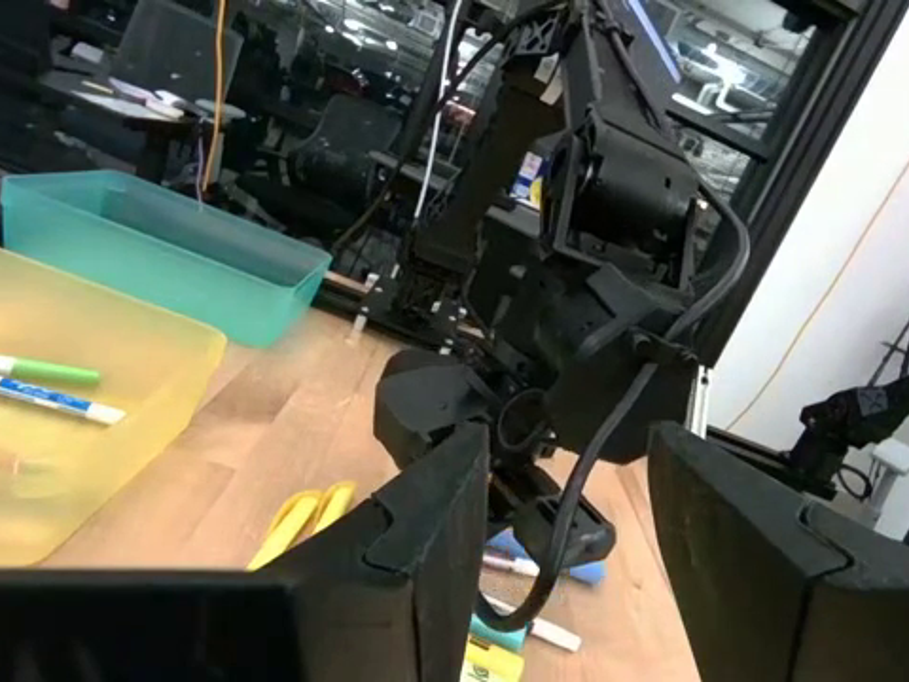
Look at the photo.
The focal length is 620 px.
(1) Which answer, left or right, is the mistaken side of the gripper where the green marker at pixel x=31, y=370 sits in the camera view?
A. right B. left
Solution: A. right
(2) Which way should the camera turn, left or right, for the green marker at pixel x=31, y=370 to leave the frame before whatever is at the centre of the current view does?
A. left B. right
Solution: B. right
